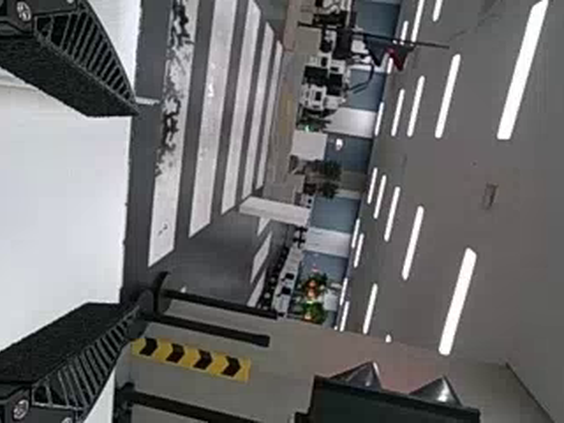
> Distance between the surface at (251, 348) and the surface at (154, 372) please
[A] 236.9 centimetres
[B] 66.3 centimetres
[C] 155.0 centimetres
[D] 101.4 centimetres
[B] 66.3 centimetres
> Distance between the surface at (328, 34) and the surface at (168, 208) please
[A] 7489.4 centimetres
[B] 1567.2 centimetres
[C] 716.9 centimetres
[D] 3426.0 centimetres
[C] 716.9 centimetres
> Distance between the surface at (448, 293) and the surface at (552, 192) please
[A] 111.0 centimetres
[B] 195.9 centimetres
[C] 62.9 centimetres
[B] 195.9 centimetres
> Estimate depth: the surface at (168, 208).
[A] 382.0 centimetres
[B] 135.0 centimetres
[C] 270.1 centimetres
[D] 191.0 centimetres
[C] 270.1 centimetres
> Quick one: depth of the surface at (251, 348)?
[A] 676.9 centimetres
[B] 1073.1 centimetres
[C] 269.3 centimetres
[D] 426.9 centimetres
[C] 269.3 centimetres
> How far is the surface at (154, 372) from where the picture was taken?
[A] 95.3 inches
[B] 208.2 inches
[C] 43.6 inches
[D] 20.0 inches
[A] 95.3 inches
